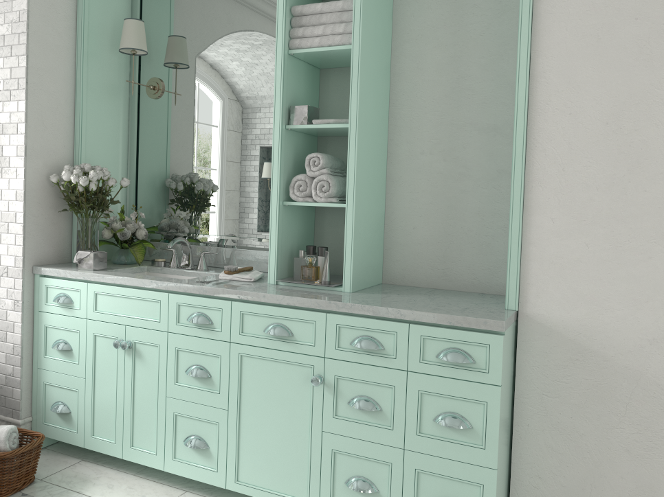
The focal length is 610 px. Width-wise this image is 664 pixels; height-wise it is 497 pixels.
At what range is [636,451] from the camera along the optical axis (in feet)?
8.60

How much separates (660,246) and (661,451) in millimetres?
850

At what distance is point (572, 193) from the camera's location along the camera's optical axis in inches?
105

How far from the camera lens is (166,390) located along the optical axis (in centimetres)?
331

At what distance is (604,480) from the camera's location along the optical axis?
2.68 m

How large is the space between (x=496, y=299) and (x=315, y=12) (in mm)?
1769

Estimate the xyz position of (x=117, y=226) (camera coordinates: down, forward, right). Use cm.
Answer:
(-14, 390, -138)

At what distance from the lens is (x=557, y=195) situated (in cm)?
269

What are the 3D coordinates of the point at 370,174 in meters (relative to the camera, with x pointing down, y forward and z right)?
(-0.40, 3.24, 0.20)

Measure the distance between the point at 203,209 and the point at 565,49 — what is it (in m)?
2.41

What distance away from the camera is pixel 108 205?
12.5 ft

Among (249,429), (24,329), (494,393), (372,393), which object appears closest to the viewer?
(494,393)

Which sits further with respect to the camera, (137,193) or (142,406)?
(137,193)

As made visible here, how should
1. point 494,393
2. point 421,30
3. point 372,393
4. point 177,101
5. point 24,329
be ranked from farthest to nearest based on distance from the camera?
point 177,101 > point 24,329 > point 421,30 > point 372,393 > point 494,393

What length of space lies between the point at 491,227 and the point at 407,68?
1.00m

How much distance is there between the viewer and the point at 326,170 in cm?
320

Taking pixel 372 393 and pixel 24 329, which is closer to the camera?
pixel 372 393

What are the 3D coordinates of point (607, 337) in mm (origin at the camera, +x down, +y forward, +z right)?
(380, 2640, 1179)

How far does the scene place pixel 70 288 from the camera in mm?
3588

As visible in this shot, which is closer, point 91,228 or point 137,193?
point 91,228

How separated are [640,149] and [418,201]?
3.90 ft

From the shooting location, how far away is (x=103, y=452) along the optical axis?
3538 millimetres

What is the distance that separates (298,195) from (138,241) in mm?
1342
